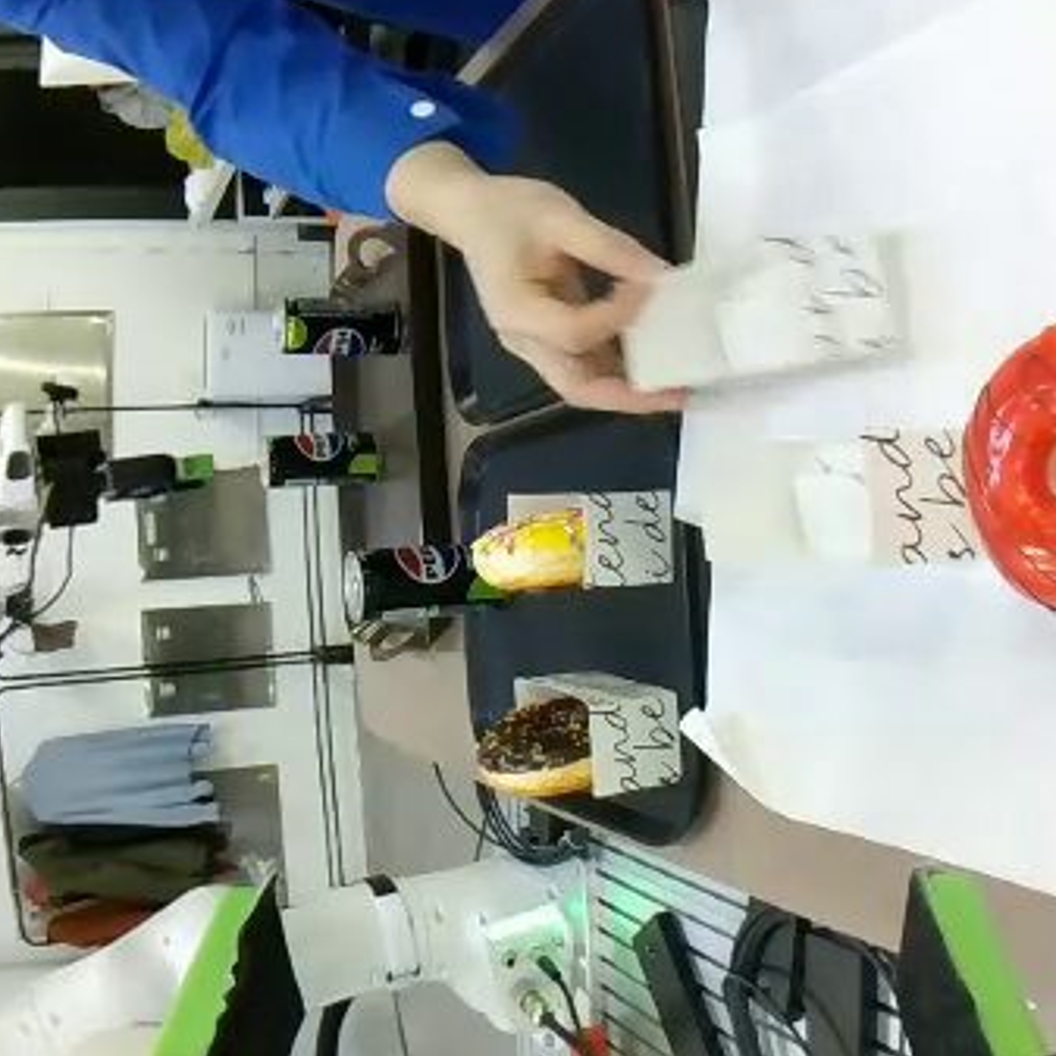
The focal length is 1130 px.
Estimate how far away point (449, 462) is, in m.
0.947
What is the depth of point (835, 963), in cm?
73.2
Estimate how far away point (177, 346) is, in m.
4.596
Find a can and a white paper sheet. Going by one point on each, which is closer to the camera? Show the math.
Can: pixel (324, 327), depth ≈ 98.5 cm
White paper sheet: pixel (951, 61), depth ≈ 39.1 cm
Depths: 39.1 < 98.5
Closer to the camera: white paper sheet
